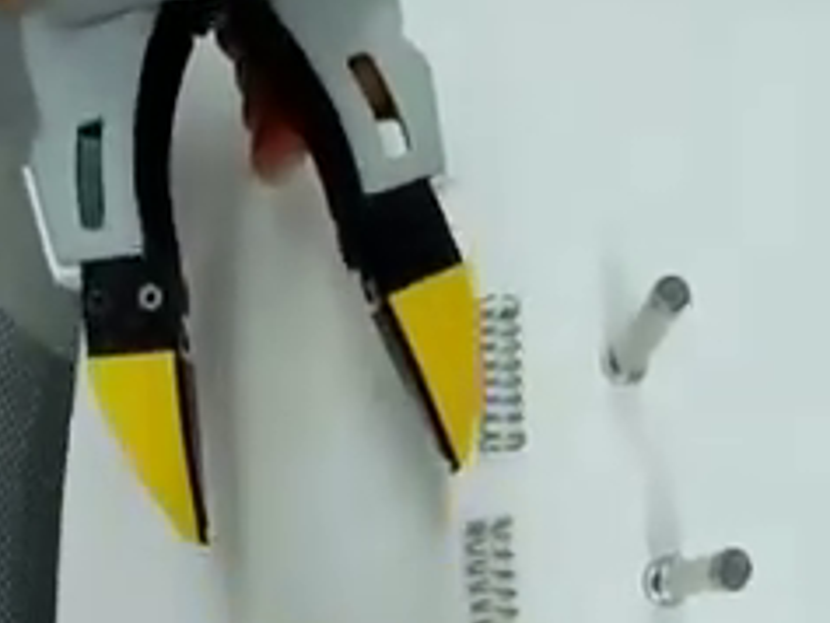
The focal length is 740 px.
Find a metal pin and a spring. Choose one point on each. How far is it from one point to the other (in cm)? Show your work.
Metal pin: at (628, 351), depth ≈ 23.5 cm
Spring: at (499, 309), depth ≈ 26.4 cm
Difference in the image plane ≈ 4.2 cm
Depth difference = 26.4 - 23.5 = 2.9 cm
Total distance = √(difference in the image plane² + depth difference²) = √(4.2² + 2.9²) = 5.1 cm
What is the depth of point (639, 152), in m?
0.287
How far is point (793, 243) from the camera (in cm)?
26.7
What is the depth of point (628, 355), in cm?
23.7
